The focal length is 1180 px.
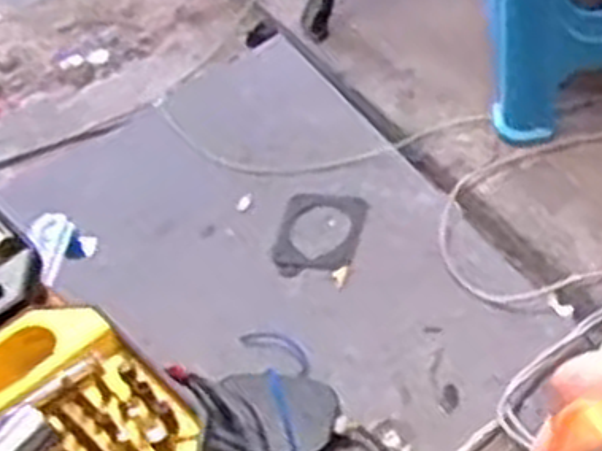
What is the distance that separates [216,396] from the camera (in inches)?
52.51

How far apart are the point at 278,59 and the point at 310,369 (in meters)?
0.629

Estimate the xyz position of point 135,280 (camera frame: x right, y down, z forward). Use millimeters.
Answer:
(-201, 71, 1532)

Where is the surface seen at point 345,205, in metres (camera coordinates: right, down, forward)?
(0.061, -0.026, 1.577)

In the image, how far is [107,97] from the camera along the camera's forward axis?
1935mm

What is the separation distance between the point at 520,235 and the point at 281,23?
61.4 cm

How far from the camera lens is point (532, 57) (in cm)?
150.4

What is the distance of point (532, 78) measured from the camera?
1522mm

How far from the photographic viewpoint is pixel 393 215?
1.539 metres

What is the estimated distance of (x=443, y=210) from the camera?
4.989ft

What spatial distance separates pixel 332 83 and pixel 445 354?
549mm

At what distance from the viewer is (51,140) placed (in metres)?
1.858

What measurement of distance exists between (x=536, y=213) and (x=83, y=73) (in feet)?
2.858

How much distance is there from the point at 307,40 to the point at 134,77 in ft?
0.998

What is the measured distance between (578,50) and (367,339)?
47.4cm

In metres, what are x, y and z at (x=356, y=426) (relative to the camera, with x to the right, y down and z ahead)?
(0.062, 0.224, 1.317)

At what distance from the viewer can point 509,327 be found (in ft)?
4.499

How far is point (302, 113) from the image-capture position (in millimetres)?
1721

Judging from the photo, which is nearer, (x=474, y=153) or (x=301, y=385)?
(x=301, y=385)
